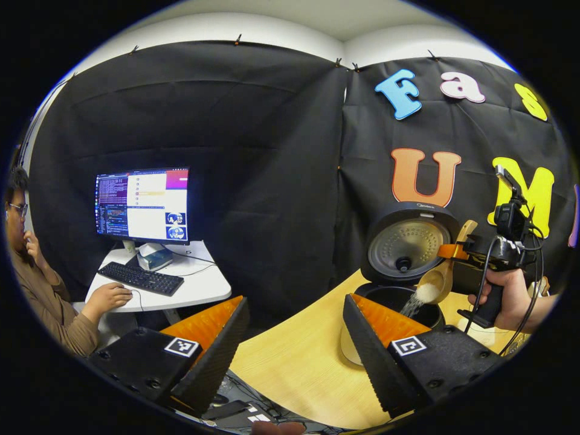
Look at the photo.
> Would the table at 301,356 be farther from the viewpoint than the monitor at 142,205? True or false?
False
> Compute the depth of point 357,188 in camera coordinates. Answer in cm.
Roughly 86.3 cm from the viewpoint.
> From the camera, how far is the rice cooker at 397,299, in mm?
385 mm from the camera.
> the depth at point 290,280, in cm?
Around 98.2 cm.
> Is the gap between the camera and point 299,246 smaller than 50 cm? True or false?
False
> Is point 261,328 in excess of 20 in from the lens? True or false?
True
